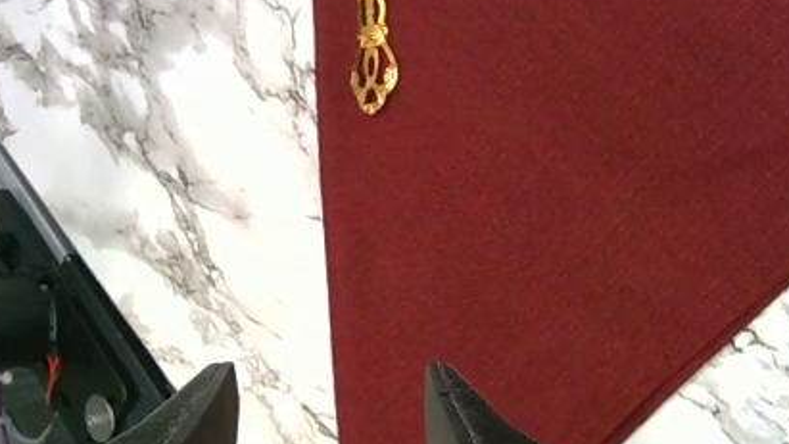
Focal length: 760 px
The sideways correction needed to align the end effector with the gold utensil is 0.014 m to the right.
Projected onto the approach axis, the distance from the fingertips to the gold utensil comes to 0.200 m.
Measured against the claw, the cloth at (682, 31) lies right.
